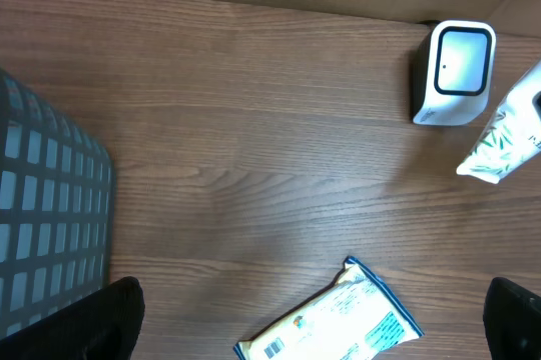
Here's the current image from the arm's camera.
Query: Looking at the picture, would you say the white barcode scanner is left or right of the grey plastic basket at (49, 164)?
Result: right
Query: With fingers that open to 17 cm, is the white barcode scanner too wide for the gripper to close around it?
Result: no
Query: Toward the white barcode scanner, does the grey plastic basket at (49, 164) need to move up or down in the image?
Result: up
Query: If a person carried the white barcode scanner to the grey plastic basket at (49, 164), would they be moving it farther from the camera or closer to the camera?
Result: closer
